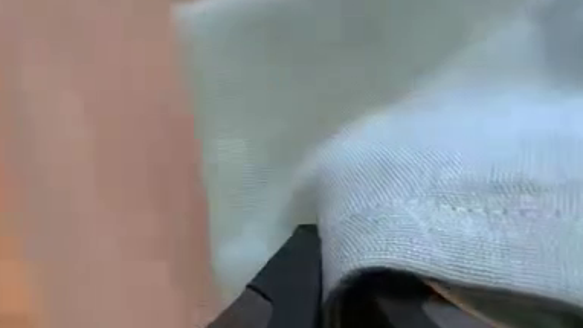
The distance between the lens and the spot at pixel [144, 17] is 8.3 inches.
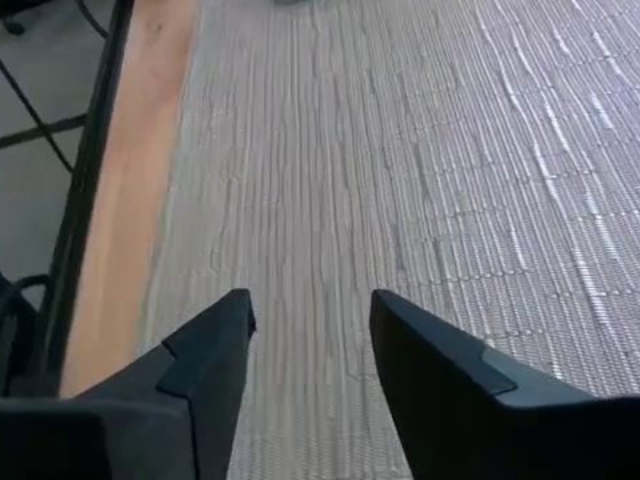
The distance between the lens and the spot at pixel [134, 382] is 2.3 inches.
